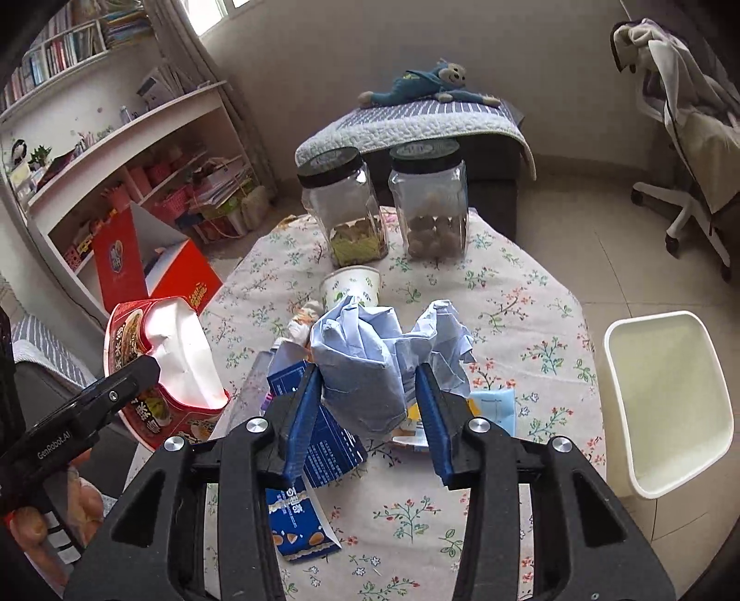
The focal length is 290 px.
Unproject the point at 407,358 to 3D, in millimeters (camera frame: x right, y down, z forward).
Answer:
(16, 25, 124)

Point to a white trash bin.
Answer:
(666, 402)

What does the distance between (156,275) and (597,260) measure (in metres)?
1.252

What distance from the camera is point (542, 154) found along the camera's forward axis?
94.4 cm

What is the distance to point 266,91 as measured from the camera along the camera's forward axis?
3.258ft

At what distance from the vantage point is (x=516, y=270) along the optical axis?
0.368 metres

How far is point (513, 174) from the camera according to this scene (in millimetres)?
531

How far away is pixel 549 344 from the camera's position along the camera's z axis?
0.891 ft

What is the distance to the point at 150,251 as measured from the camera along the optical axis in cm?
75.5

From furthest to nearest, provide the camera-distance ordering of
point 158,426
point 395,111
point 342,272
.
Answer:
point 395,111 > point 342,272 > point 158,426

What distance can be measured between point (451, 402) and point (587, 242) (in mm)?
908

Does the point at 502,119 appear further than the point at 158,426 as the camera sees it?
Yes

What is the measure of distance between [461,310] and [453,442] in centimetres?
28.1

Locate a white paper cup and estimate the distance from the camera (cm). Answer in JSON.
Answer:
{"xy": [351, 287], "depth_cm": 33.3}

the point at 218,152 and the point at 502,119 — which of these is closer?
the point at 502,119

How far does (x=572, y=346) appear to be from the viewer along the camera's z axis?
259mm

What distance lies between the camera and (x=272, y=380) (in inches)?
9.21

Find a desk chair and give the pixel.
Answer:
(683,202)

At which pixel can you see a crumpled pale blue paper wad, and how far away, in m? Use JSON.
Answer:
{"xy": [365, 365], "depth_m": 0.112}

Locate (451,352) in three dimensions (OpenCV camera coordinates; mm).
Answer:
(43, 27, 147)

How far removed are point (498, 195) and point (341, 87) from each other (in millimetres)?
858
